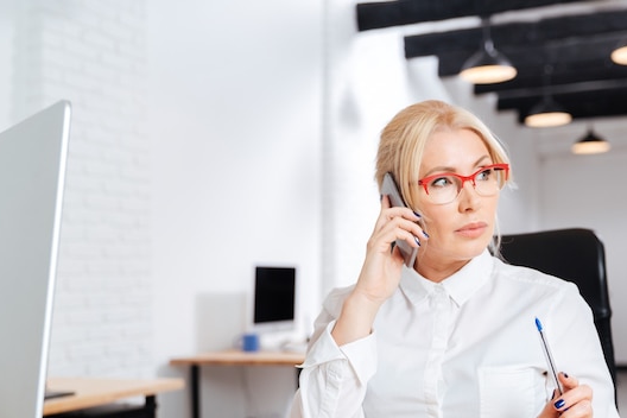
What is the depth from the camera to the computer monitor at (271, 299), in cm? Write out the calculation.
Edges: (274, 266), (274, 323)
Physical size across the view ≈ 34.2 cm
Size in pixels = 323 − 266 = 57 px
Focal length ≈ 870 px
Depth = focal length × physical size ÷ size in pixels = 870 × 34.2 ÷ 57 = 522.0 cm
